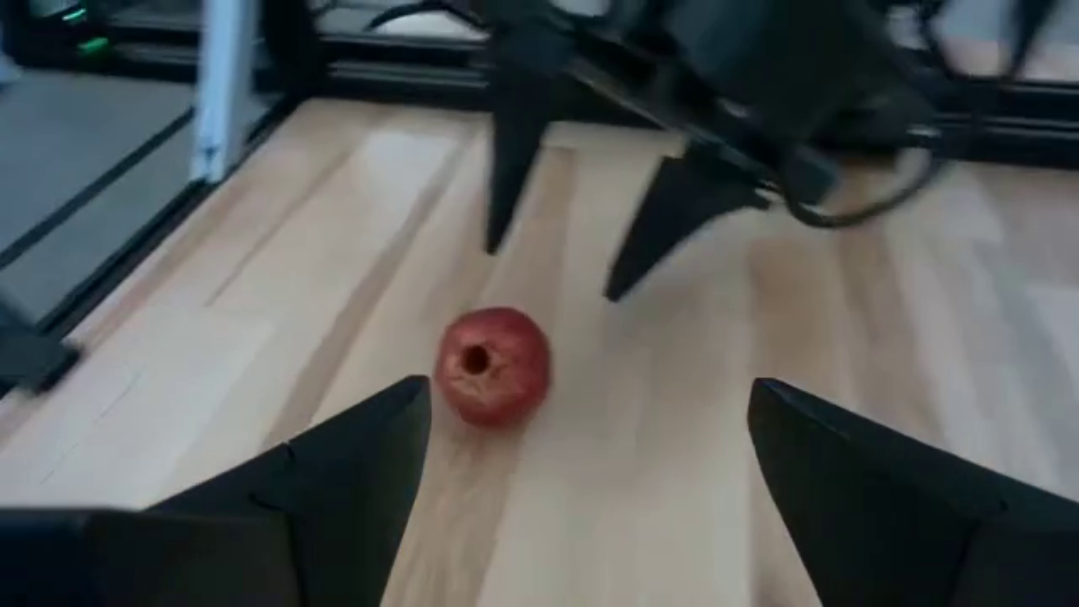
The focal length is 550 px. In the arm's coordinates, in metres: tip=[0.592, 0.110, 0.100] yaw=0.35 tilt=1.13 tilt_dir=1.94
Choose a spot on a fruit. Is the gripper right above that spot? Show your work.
Fruit: at (493, 366)
Where the gripper would land: (583, 574)
Error right in the picture ≈ -0.030 m
Error up in the picture ≈ 0.058 m
Picture right, in the arm's axes = (cos(yaw), sin(yaw)) = (cos(0.35), sin(0.35)) = (0.939, 0.343)
Picture up, in the arm's axes = (-sin(yaw), cos(yaw)) = (-0.343, 0.939)
Move = error right × picture right + error up × picture up = -0.030 × (0.939, 0.343) + 0.058 × (-0.343, 0.939) = (-0.048, 0.044) m
Target = tip + move = (0.592, 0.110) + (-0.048, 0.044) = (0.544, 0.154) m
Length of the move = √((-0.048)² + 0.044²) = 0.065 m
Lined up (within 0.02 m)? 0.065 ≥ 0.02, so no
